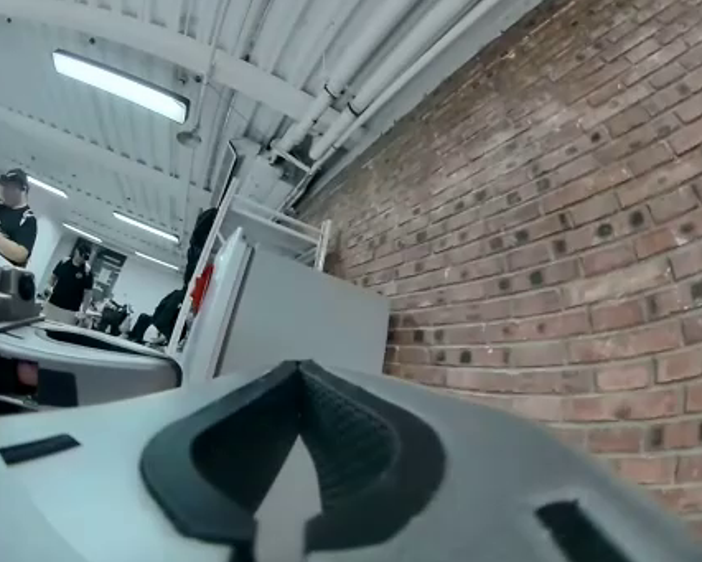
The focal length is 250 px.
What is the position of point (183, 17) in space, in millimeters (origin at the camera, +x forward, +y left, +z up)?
(802, 1000, 1688)

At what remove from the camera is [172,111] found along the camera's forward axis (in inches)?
45.24

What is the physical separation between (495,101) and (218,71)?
162.2 centimetres

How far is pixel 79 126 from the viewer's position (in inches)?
59.31

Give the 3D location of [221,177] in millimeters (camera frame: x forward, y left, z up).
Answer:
(2126, 1292, 1038)

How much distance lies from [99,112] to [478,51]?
11.244ft

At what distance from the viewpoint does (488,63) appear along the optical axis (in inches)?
30.88

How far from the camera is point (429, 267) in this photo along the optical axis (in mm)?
865

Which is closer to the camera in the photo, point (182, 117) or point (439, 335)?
point (439, 335)

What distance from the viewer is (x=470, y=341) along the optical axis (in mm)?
673

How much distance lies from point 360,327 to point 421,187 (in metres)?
0.64

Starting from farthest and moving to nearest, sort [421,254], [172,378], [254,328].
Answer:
[421,254]
[254,328]
[172,378]

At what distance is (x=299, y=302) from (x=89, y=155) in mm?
3662

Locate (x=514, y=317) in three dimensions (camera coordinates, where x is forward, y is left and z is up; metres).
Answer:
(0.594, -0.407, -0.099)

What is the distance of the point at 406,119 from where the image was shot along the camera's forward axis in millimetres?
1214

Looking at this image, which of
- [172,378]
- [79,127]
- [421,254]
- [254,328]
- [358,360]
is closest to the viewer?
[172,378]

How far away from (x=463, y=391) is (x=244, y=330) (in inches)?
22.79

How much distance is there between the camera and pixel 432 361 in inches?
29.52

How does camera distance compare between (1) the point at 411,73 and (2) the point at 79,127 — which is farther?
(2) the point at 79,127

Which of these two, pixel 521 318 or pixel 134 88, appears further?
pixel 134 88

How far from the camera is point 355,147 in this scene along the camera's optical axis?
1.66 meters

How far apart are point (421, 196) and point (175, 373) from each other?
103.2 cm

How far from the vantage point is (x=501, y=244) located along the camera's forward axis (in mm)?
668
